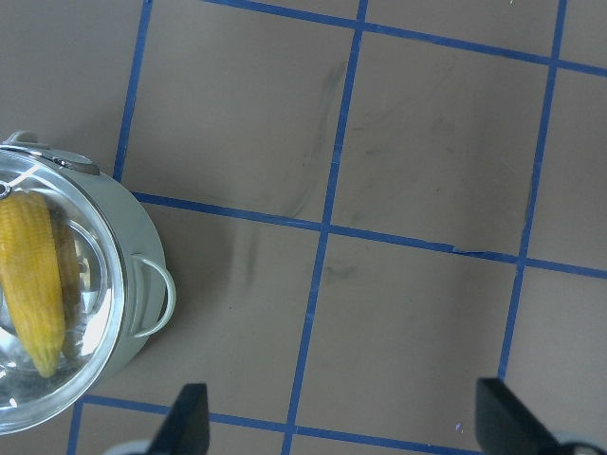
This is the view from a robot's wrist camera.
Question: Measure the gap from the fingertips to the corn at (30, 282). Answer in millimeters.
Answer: 366

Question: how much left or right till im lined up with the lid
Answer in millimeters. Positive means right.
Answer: -252

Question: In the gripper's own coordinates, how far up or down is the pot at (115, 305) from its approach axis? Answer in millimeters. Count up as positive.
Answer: -28

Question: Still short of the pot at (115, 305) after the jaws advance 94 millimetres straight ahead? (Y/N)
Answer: Y

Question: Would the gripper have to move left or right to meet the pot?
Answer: left

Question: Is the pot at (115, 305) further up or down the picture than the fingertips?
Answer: up

